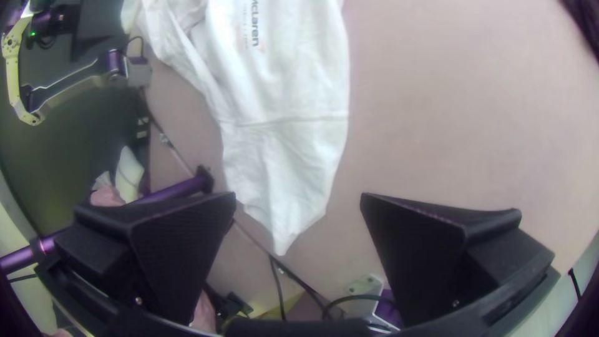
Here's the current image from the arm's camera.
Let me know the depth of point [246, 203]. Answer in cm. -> ~28.8 centimetres.
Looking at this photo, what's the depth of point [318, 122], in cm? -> ~19.6 centimetres.
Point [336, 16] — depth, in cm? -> ~16.8 centimetres.
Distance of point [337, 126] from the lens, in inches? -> ~7.7 inches.
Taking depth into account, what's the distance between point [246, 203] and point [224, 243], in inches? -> ~6.6 inches.
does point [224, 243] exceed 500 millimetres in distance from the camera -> No.
